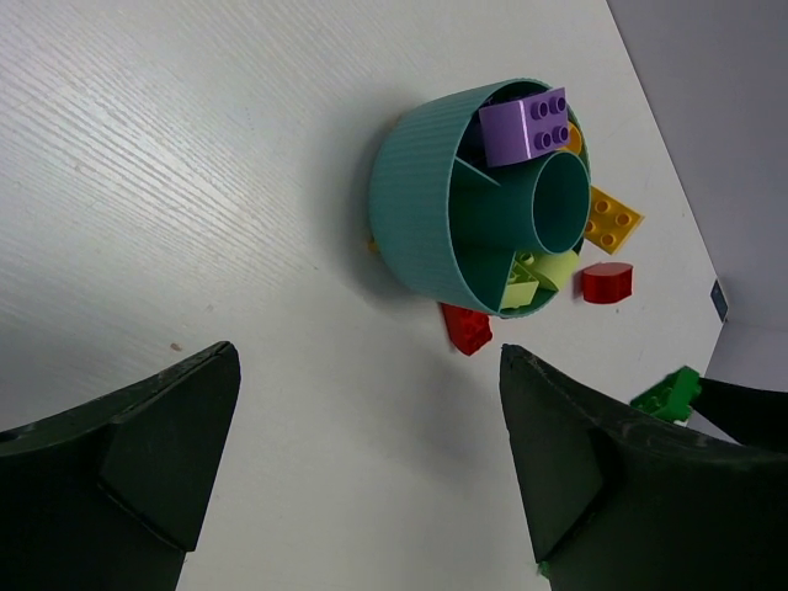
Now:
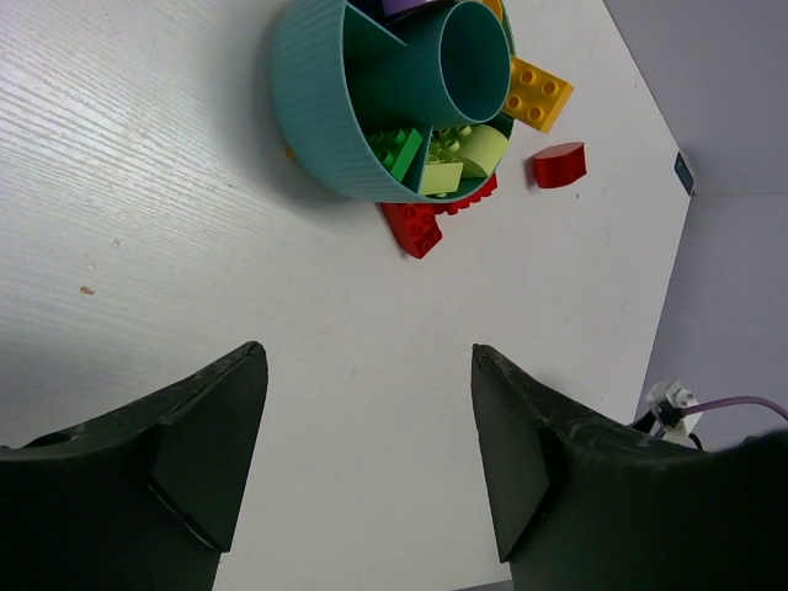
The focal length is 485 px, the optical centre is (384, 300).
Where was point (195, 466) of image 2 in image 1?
on the gripper
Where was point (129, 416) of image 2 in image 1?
on the gripper
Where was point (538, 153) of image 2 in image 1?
[587, 268]
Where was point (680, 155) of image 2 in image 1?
[717, 283]
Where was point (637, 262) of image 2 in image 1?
hidden
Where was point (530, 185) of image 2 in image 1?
[575, 296]
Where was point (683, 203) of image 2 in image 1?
[716, 329]
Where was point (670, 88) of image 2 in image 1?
[715, 222]
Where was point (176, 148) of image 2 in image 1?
[278, 230]
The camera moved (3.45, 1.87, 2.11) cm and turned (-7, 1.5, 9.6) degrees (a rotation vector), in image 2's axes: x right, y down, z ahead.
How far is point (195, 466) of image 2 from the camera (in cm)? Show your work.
Match in image 1: it moves with the camera, so can't triangulate
Depth ≈ 9.4 cm
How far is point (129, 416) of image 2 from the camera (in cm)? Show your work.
Match in image 1: it moves with the camera, so can't triangulate
Depth ≈ 8.8 cm
